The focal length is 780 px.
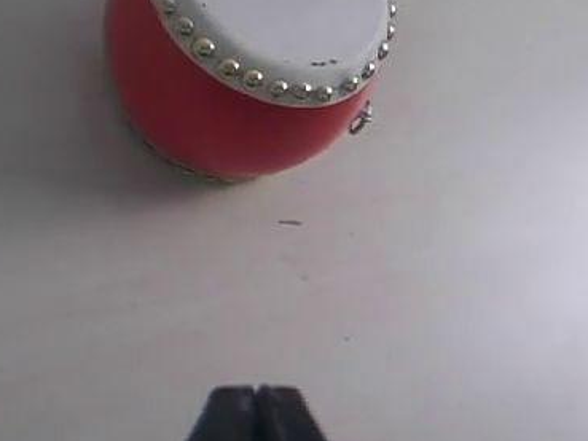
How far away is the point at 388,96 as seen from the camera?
1.625 ft

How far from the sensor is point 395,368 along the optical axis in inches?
16.92

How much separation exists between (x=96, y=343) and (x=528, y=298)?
26.2 centimetres

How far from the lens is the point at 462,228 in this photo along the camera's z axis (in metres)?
0.48

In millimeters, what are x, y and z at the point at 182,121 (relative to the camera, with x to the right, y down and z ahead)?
(-52, -46, 362)

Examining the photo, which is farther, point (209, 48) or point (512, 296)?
point (512, 296)

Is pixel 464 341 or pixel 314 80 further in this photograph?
pixel 464 341

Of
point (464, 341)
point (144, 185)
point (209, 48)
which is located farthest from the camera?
point (464, 341)

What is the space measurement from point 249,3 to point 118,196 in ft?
0.40

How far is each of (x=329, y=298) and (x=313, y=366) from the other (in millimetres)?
40

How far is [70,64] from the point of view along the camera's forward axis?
413mm

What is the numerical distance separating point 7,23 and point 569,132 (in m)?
0.37

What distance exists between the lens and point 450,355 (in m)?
0.45

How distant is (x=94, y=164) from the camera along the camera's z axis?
39.9 centimetres

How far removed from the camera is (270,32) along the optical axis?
339 millimetres

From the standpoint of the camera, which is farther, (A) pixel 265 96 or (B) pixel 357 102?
(B) pixel 357 102

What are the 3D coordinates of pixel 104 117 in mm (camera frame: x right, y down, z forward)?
(-100, -55, 411)

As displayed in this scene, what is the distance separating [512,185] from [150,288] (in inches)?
9.85

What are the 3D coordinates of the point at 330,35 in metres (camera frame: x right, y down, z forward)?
(0.016, -0.082, 0.351)

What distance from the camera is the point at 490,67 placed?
1.772 ft

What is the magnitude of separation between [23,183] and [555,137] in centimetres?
34.9

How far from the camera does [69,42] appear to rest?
41.7 centimetres

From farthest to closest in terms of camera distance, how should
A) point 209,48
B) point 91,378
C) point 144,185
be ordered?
point 144,185
point 91,378
point 209,48
